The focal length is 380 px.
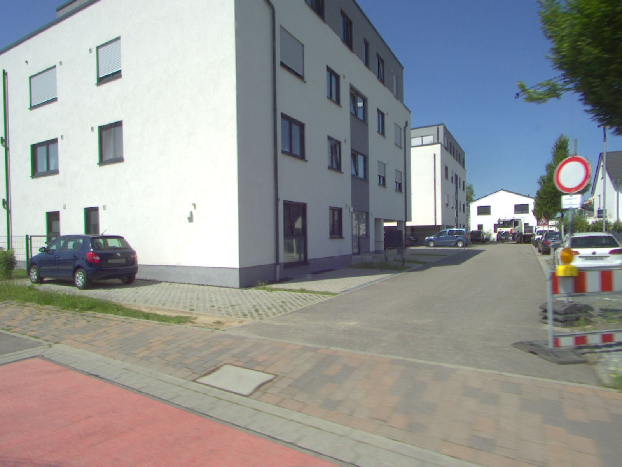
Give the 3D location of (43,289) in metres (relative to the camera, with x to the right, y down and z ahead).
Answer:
(-7.16, 1.44, 9.92)

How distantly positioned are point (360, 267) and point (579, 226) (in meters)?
18.2

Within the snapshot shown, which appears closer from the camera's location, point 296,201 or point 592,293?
point 592,293

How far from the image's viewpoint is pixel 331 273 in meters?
14.3

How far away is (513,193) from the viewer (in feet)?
199

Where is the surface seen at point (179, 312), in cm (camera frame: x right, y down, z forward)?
(-263, 151, 751)

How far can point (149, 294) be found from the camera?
9.45 meters

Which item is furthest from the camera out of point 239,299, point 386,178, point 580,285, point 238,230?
point 386,178

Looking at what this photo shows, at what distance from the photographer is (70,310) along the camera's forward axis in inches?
297

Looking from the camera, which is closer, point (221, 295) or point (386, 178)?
point (221, 295)

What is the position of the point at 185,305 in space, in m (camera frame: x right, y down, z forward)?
(-2.73, 1.49, 8.15)

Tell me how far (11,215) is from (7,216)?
495 millimetres

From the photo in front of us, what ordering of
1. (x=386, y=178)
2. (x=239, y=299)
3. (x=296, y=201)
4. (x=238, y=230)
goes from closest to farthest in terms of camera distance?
(x=239, y=299)
(x=238, y=230)
(x=296, y=201)
(x=386, y=178)

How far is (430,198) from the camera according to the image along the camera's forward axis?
38.6 m

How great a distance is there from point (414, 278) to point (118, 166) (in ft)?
36.3

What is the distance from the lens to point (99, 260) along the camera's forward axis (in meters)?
10.4

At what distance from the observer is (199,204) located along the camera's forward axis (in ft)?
38.0

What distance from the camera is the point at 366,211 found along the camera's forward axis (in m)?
19.7

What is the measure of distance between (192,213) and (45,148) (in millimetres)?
9753

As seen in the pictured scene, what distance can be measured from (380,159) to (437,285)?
11712 mm

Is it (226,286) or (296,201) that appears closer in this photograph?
(226,286)

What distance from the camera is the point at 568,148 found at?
73.1 ft

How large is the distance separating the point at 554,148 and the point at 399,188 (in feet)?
29.3
